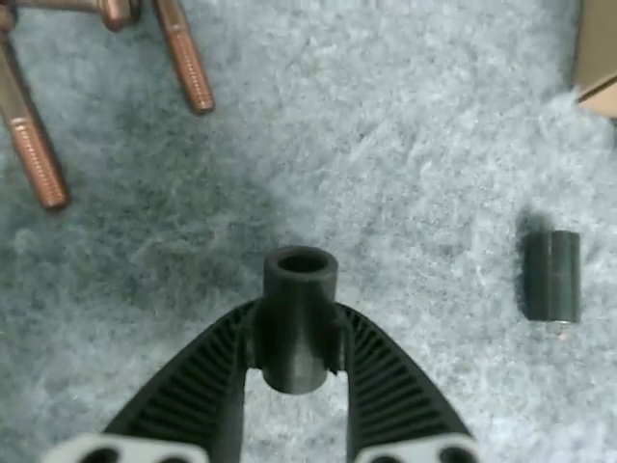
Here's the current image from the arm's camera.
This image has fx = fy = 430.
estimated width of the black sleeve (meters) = 0.022
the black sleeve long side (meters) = 0.038
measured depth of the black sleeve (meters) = 0.101
